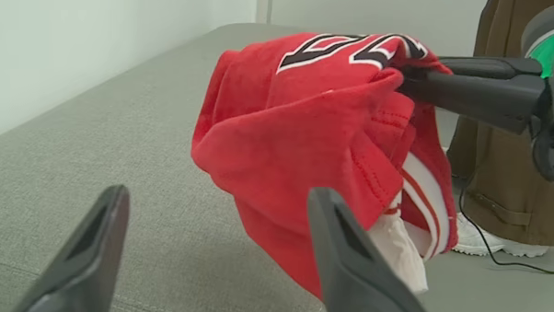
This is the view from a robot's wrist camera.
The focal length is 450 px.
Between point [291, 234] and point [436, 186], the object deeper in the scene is point [436, 186].
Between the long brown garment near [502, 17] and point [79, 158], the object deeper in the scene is the long brown garment near [502, 17].
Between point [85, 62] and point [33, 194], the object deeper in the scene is point [85, 62].
